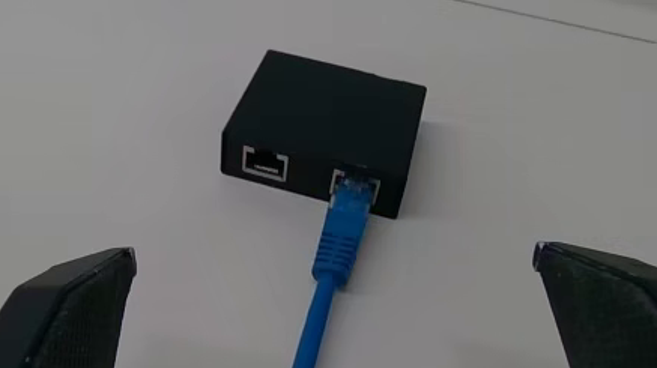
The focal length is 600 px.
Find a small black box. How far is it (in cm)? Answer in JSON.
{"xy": [311, 122], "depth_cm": 17.4}
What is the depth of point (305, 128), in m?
0.17
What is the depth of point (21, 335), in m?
0.07
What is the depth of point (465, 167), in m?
0.19
